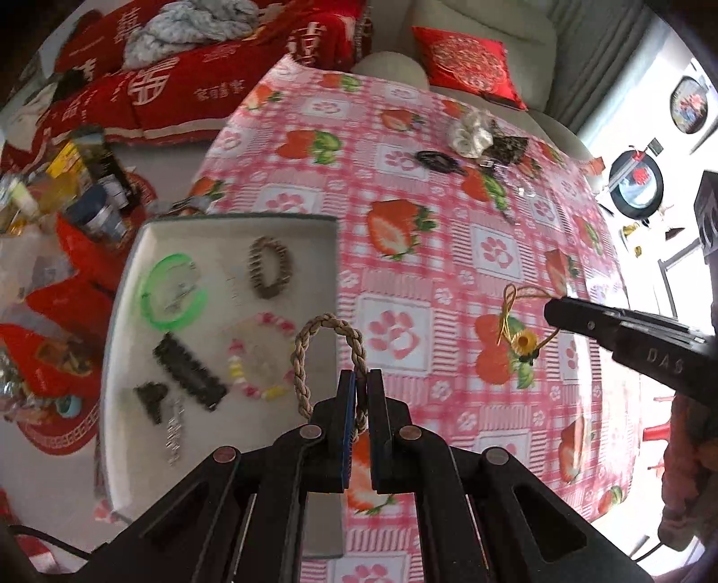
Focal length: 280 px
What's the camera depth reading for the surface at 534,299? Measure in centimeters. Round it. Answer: ~30 cm.
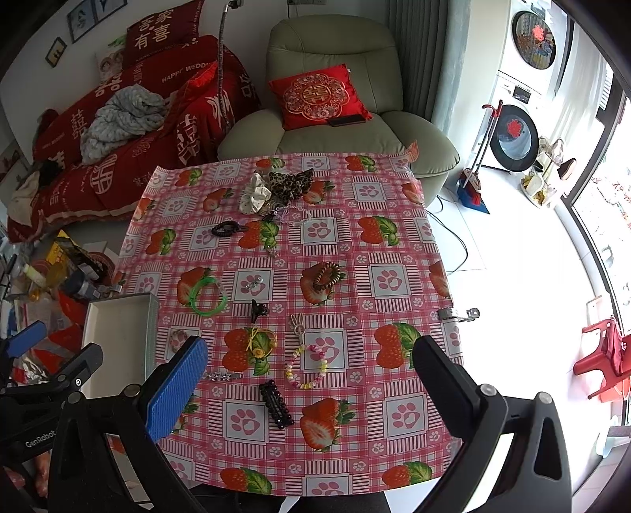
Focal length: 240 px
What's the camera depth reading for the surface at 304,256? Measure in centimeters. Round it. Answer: ~47 cm.
